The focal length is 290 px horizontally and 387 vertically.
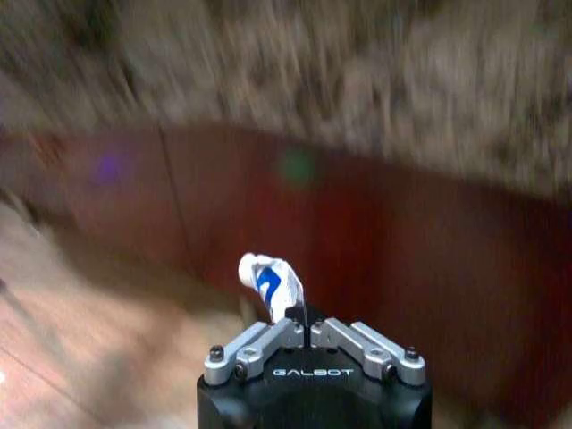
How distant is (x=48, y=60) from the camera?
14.52 inches

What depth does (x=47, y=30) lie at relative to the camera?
351 millimetres

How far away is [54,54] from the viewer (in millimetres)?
365
